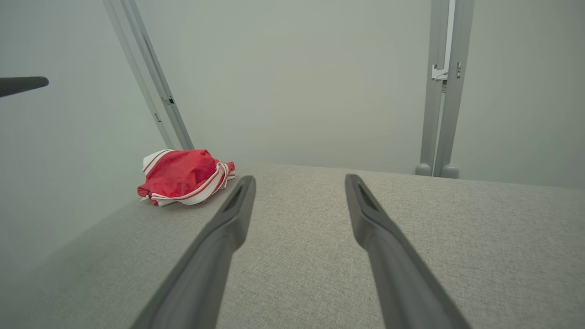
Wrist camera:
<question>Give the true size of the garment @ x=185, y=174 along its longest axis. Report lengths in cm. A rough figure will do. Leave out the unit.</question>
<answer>17</answer>
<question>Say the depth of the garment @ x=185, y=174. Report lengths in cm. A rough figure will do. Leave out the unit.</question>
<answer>39</answer>
